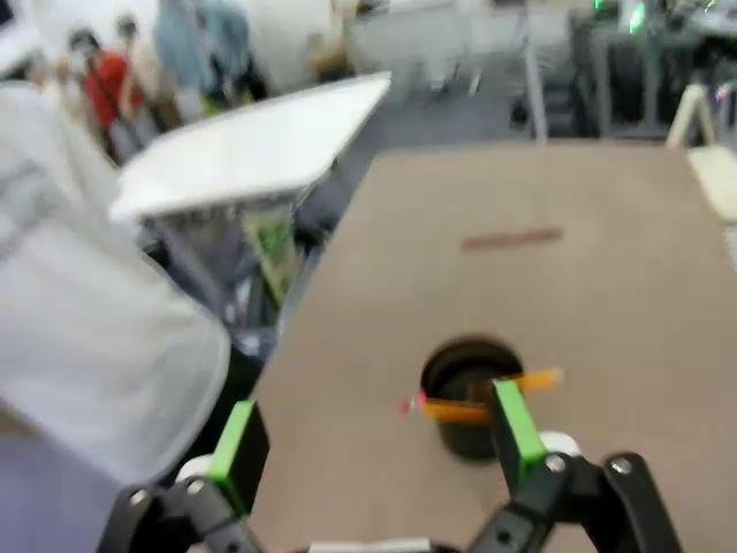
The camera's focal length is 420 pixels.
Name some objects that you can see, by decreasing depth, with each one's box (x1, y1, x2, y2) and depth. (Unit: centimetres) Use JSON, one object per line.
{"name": "white table", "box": [111, 73, 390, 323], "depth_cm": 100.9}
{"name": "black cup", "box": [420, 336, 524, 462], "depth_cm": 35.5}
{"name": "orange pencil", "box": [421, 369, 562, 425], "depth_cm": 29.7}

